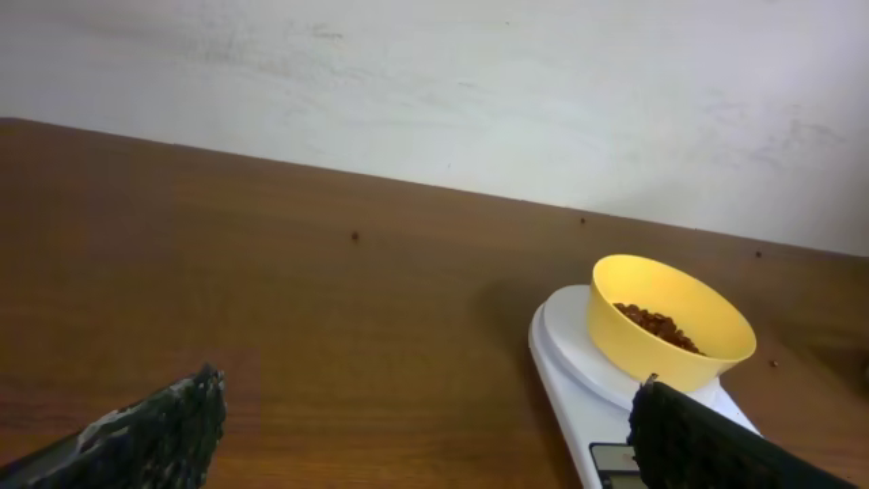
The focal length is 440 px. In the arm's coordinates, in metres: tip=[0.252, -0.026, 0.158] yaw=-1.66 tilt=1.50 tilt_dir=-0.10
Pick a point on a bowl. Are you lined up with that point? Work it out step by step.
Bowl: at (632, 279)
Spot straight below the gripper: below the image
Offset right in the image ≈ 0.196 m
Offset up in the image ≈ 0.251 m
Image right, in the arm's axes = (cos(yaw), sin(yaw)) = (cos(-1.66), sin(-1.66)) = (-0.089, -0.996)
Image up, in the arm's axes = (-sin(yaw), cos(yaw)) = (0.996, -0.089)
Move = offset right × image right + offset up × image up = 0.196 × (-0.089, -0.996) + 0.251 × (0.996, -0.089) = (0.233, -0.218) m
Target = tip + move = (0.252, -0.026) + (0.233, -0.218) = (0.485, -0.244) m
Distance to move = √(0.233² + (-0.218)²) = 0.319 m
Lined up (within 0.02 m)? 0.319 ≥ 0.02, so no
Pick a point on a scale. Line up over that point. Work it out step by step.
Scale: at (589, 387)
Spot straight below the gripper: below the image
Offset right in the image ≈ 0.142 m
Offset up in the image ≈ 0.154 m
Image right, in the arm's axes = (cos(yaw), sin(yaw)) = (cos(-1.66), sin(-1.66)) = (-0.089, -0.996)
Image up, in the arm's axes = (-sin(yaw), cos(yaw)) = (0.996, -0.089)
Move = offset right × image right + offset up × image up = 0.142 × (-0.089, -0.996) + 0.154 × (0.996, -0.089) = (0.141, -0.155) m
Target = tip + move = (0.252, -0.026) + (0.141, -0.155) = (0.393, -0.181) m
Distance to move = √(0.141² + (-0.155)²) = 0.210 m
Lined up already (within 0.02 m)? 0.210 ≥ 0.02, so no
